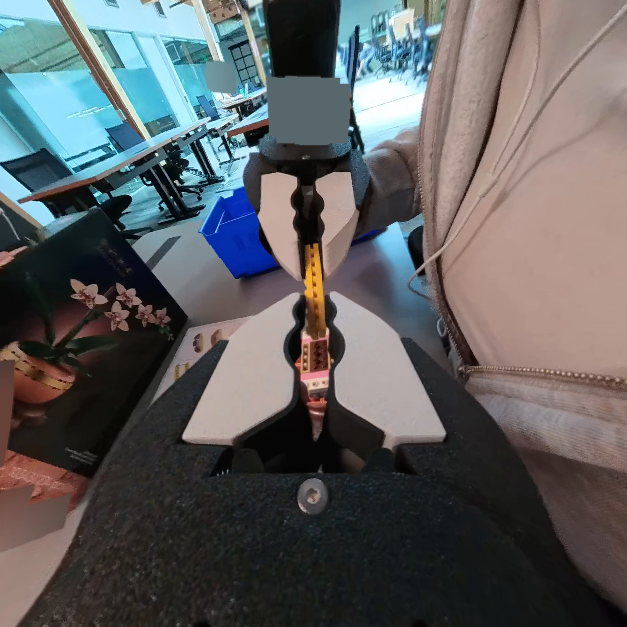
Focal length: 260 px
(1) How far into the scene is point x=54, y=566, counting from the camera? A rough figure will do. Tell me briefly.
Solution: From the viewpoint of this photo, point x=54, y=566 is 22cm away.
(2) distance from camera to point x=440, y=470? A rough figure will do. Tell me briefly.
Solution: Along the camera's viewing axis, point x=440, y=470 is 6cm out.
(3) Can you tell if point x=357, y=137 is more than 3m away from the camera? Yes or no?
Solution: No.
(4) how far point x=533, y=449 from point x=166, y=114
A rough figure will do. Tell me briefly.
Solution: Straight-line distance, point x=533, y=449 to point x=166, y=114: 673cm.
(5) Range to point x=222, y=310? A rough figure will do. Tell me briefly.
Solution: Seen from the camera, point x=222, y=310 lies at a depth of 43cm.
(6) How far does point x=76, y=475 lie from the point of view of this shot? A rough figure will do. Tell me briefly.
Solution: Along the camera's viewing axis, point x=76, y=475 is 26cm out.
